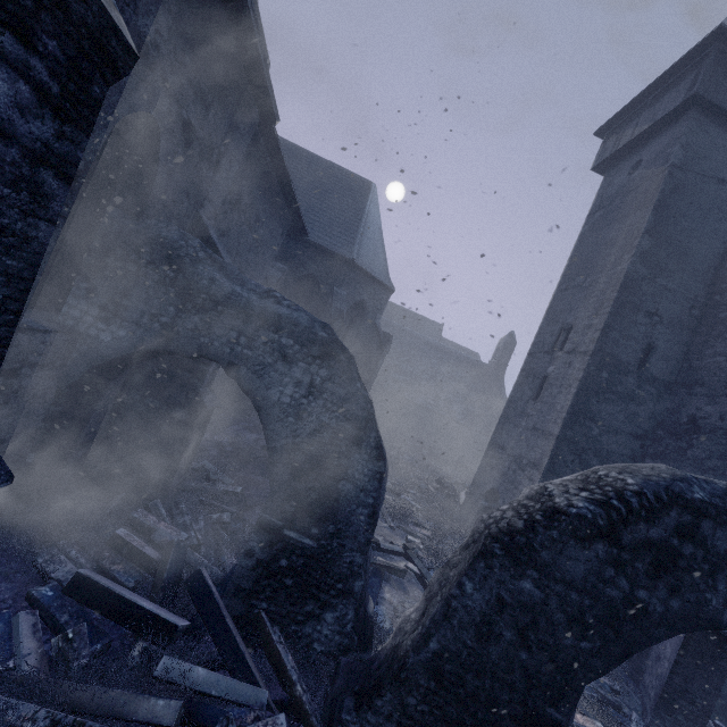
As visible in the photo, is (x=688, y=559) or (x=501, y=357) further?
(x=501, y=357)

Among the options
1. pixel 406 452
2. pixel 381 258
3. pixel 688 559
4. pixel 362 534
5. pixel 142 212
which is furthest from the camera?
pixel 406 452

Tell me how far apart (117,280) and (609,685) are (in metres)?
10.7

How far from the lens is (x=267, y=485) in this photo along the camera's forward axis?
8.04 m

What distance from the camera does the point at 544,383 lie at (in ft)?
36.2

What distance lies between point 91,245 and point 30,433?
241 centimetres

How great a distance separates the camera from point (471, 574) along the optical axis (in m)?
3.36

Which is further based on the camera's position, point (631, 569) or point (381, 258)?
point (381, 258)

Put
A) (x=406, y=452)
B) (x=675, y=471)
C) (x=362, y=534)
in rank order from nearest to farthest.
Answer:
(x=675, y=471), (x=362, y=534), (x=406, y=452)

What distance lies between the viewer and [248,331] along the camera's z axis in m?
4.52

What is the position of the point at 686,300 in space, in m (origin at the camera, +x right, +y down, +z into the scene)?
(8.63, -1.68, 9.71)

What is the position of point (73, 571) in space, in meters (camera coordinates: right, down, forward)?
(-3.39, 2.43, 4.25)

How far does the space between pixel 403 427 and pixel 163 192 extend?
1044 inches

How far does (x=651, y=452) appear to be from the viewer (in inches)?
373

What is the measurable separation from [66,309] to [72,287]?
0.28 meters

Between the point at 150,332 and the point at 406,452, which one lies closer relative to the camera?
the point at 150,332

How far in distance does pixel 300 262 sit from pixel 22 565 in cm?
1256

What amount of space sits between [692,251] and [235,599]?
13031mm

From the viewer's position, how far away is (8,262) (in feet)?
6.96

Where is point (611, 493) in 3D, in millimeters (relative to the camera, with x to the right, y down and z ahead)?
(2328, 1220, 3410)

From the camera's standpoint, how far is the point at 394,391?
29.5 meters

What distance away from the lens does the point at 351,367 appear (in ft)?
14.8

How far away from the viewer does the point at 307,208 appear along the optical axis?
1560 centimetres
